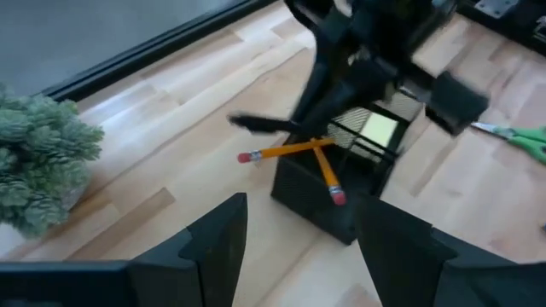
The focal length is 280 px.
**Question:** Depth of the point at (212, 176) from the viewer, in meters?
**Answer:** around 0.333 m

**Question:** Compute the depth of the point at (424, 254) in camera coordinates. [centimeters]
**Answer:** around 6.2 cm

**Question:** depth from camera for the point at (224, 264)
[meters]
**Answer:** around 0.075 m

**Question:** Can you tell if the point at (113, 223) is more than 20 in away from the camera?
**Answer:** no

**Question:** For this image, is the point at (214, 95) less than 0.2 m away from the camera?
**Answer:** no

